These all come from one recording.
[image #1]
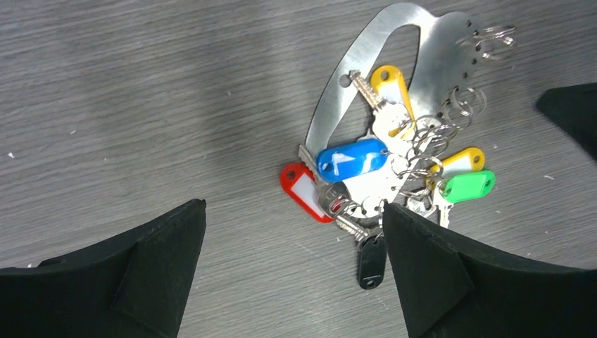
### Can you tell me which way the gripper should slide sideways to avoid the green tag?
Left

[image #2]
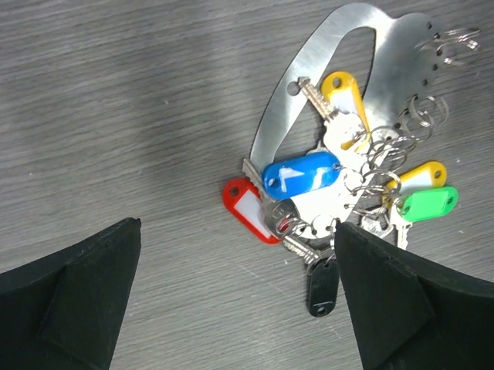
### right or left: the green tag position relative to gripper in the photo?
Right

